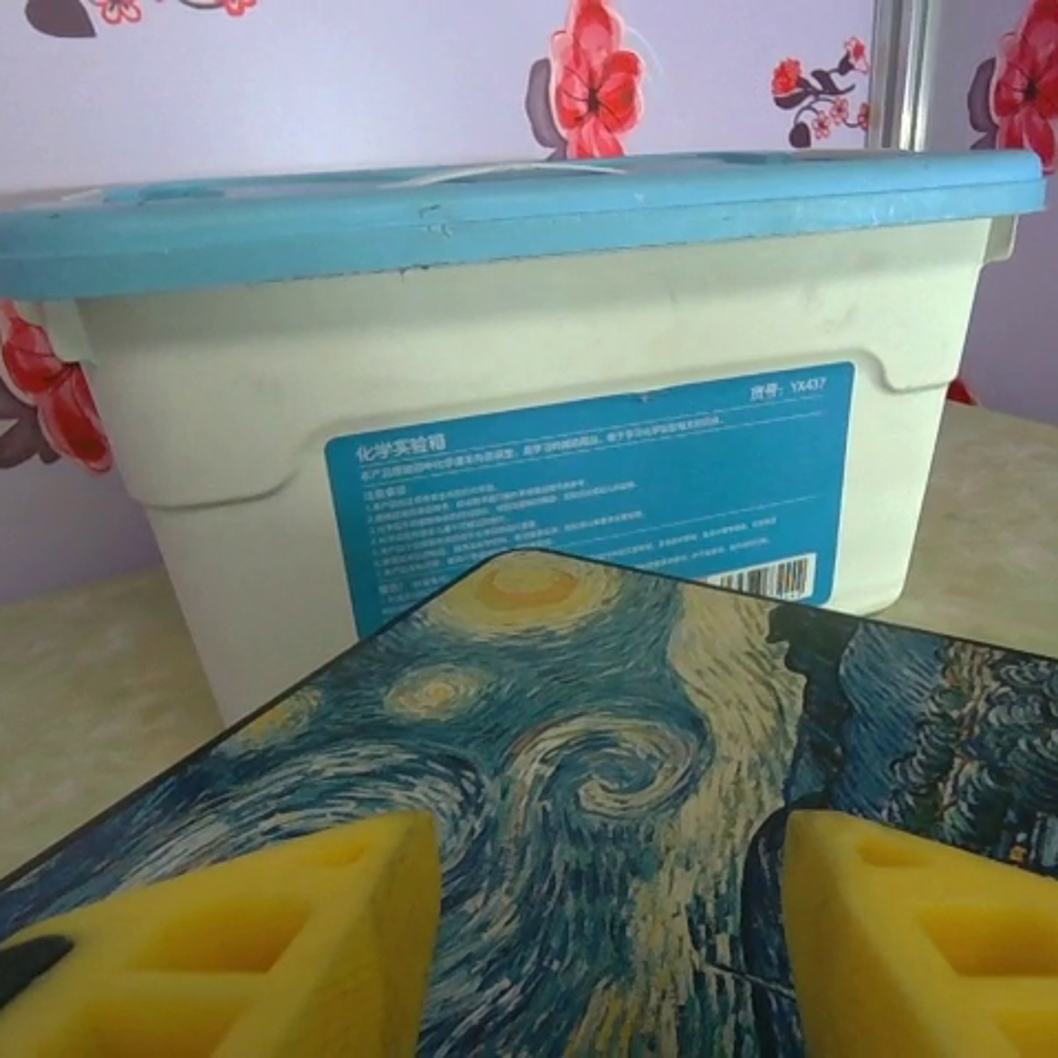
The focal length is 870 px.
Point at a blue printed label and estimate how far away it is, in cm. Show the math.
Location: (710, 483)
Edge pixels: (342, 548), (840, 482)
Span in pixels = √((840 - 342)² + (548 - 482)²) = 502 px
Physical span ≈ 18.0 cm
Distance from the camera = focal length · physical span / span in pixels = 870 · 18.0 / 502 = 31.2 cm
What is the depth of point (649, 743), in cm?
16.4
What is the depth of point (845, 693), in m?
0.179
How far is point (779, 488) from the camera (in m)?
0.315
